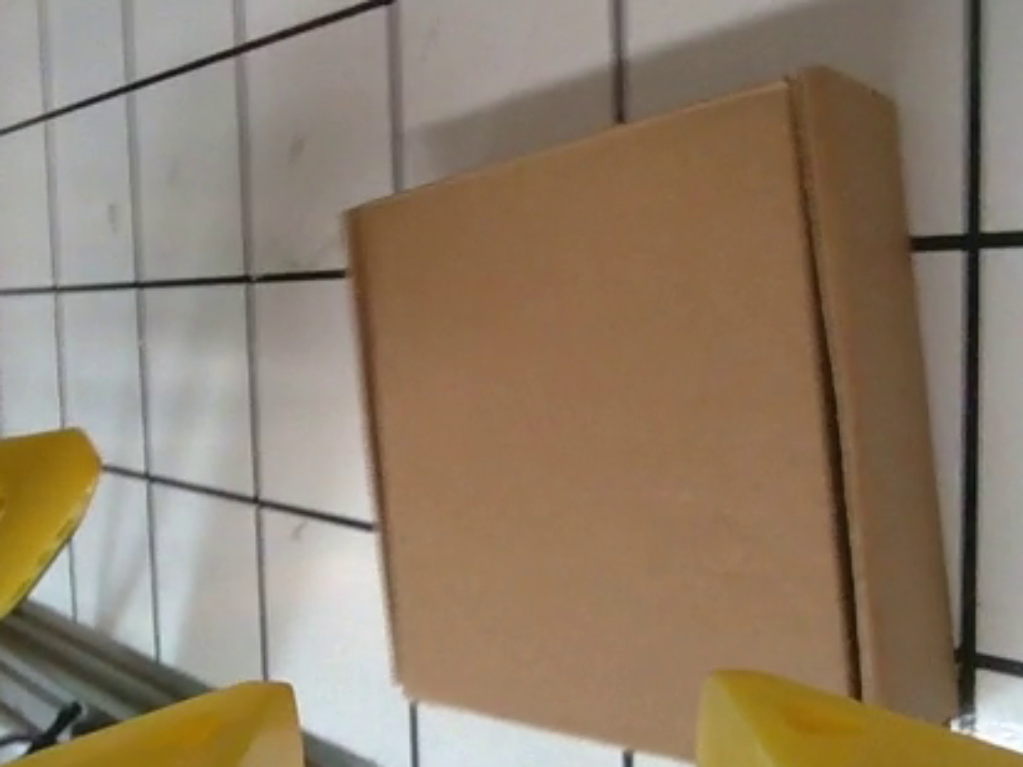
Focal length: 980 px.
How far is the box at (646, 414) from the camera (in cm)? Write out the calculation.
Actual span ≈ 15.1 cm
Edge pixels: (615, 129), (685, 758)
Span in the image = sqrt((685 - 615)^2 + (758 - 129)^2) = 633 px
Distance = focal length * actual span / span in the image = 980 * 15.1 / 633 = 23.4 cm
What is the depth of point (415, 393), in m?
0.290
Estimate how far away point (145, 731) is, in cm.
7.9
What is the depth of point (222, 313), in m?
0.451
